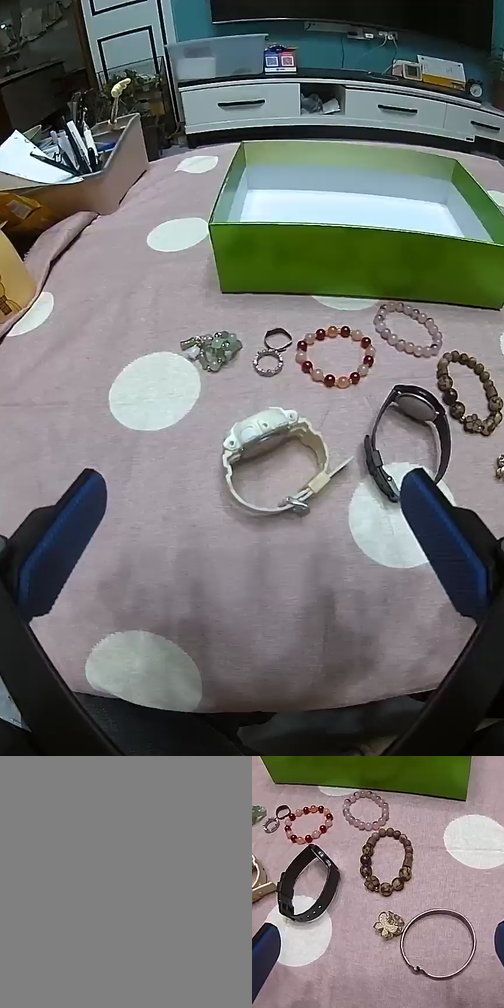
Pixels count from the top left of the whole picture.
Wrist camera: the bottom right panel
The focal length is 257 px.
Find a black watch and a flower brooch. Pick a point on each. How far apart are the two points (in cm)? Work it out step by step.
Black watch: at (308, 886), depth: about 24.3 cm
Flower brooch: at (388, 924), depth: about 20.1 cm
Offset across the image: about 8.2 cm
Depth offset = 24.3 - 20.1 = 4.2 cm
Distance = sqrt(offset across the image^2 + depth offset^2) = sqrt(8.2^2 + 4.2^2) = 9.2 cm
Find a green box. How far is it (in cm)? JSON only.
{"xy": [367, 767], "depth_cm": 28.2}
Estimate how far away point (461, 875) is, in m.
0.232
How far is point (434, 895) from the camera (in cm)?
22.4
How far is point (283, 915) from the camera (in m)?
0.210
